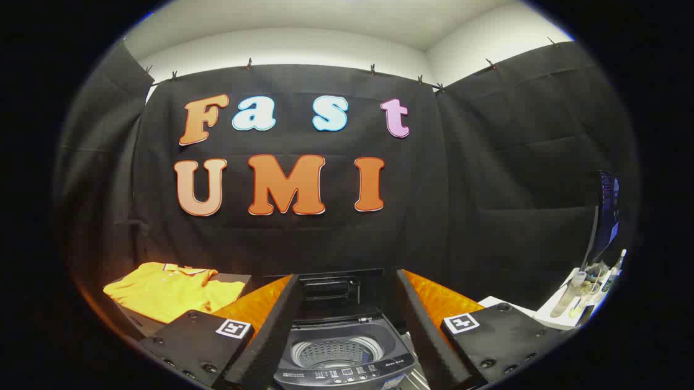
> Along the viewing direction, how far away is the point at column 203, row 84?
Roughly 75.9 centimeters.
> Find the distance between the point at column 378, row 148 and the camera.
It's roughly 107.5 centimeters from the lens.
> From the camera's point of view, how much farther is the point at column 344, row 262 than the point at column 240, row 141?
Around 15.3 centimeters, I think.
